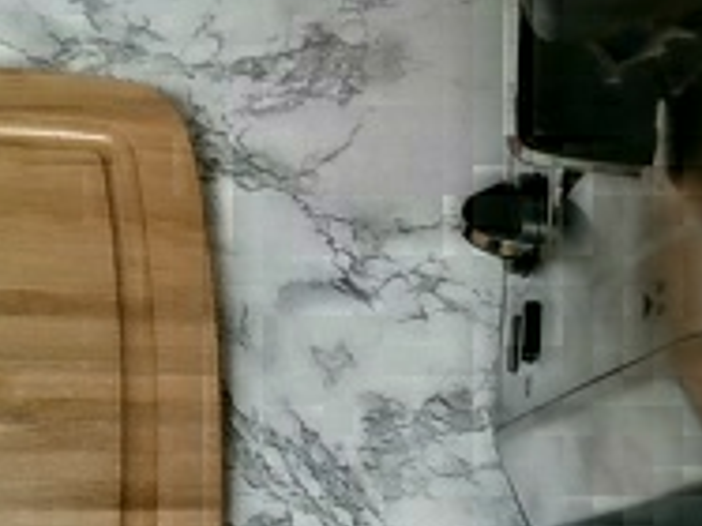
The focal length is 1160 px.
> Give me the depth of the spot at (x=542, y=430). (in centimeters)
27.4 centimeters.
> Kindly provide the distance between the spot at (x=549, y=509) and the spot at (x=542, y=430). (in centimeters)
2.7 centimeters.
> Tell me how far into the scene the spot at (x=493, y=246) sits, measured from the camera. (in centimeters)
29.6 centimeters.
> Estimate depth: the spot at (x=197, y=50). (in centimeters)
36.7 centimeters.
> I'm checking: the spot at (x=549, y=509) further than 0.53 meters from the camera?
No.
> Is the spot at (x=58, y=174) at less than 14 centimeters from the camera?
No.
